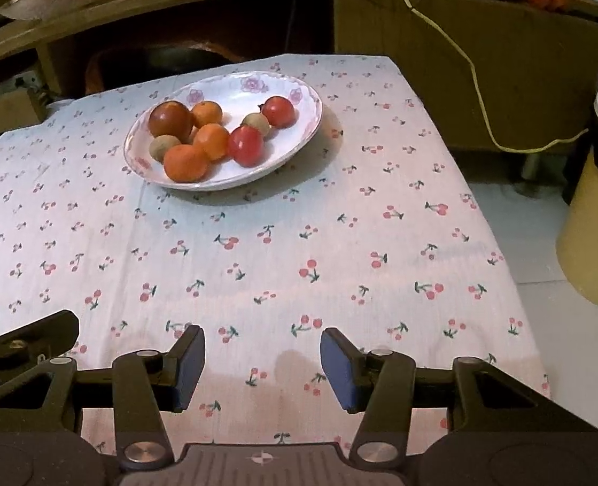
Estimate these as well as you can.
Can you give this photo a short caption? Plate of fruit on a cherry-print tablecloth
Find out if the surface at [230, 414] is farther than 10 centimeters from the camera yes
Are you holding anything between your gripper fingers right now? No, there is nothing between my gripper fingers.
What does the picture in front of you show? It shows an open black gripper facing a table with a cherry-patterned cloth, on which a white floral plate holds red, orange and brownish fruits.
